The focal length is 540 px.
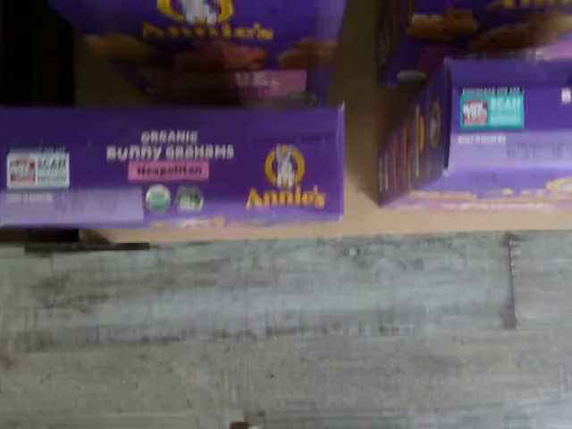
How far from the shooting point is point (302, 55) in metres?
0.30

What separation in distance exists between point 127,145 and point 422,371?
1.162 feet

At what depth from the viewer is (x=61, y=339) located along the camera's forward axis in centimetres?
48.7

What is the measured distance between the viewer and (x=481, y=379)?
0.47 metres

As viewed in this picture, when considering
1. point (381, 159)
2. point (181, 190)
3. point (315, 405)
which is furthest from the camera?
point (315, 405)

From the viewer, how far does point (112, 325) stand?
0.49 meters

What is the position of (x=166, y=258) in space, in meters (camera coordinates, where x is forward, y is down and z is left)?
(0.488, 0.031, 0.115)

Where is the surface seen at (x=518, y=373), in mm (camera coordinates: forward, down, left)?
(471, 129, -195)

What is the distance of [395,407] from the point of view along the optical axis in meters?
0.47

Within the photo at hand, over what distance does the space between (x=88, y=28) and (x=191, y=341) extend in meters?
0.29

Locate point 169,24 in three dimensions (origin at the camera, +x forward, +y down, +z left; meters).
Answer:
(0.265, -0.097, 0.061)

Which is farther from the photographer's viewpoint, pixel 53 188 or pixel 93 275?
pixel 93 275

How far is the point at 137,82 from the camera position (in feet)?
1.19

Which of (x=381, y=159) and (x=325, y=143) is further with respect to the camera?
(x=381, y=159)

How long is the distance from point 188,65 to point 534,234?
332 millimetres

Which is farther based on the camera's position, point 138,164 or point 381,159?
point 381,159

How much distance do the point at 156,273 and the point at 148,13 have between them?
0.28m

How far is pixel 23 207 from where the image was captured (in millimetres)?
213

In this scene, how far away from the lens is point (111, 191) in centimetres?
21.2

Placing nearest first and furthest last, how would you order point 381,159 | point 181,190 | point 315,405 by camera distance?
point 181,190 < point 381,159 < point 315,405

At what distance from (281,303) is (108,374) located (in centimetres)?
16.6

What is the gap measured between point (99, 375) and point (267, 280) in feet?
0.56

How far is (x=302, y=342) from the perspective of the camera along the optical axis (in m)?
0.48
